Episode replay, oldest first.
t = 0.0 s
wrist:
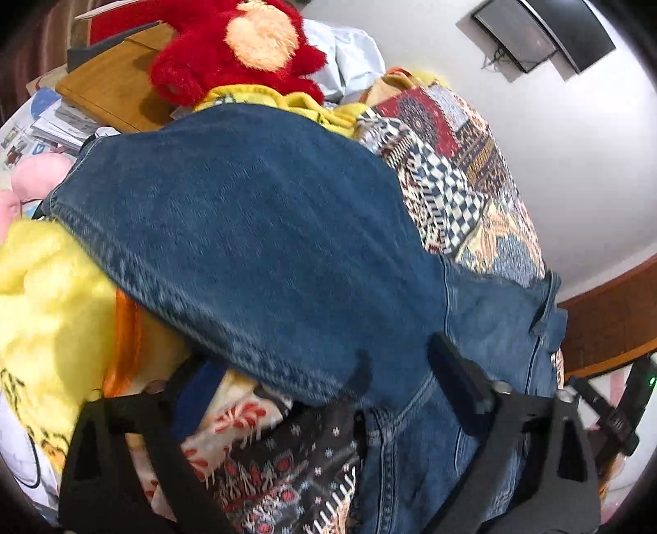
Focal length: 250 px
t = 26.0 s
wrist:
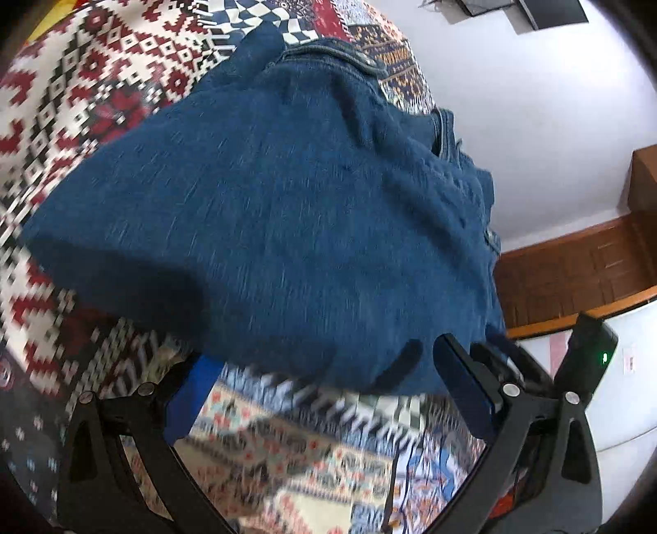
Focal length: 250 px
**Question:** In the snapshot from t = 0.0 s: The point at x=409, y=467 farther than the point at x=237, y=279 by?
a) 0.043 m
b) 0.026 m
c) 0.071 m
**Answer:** a)

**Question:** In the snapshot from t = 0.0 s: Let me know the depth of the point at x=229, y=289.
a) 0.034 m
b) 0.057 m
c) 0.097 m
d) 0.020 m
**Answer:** c)

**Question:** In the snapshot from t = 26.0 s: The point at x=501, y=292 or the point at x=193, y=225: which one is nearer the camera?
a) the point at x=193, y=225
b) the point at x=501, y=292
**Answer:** a)

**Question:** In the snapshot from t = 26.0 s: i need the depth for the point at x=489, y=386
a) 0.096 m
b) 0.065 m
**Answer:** b)

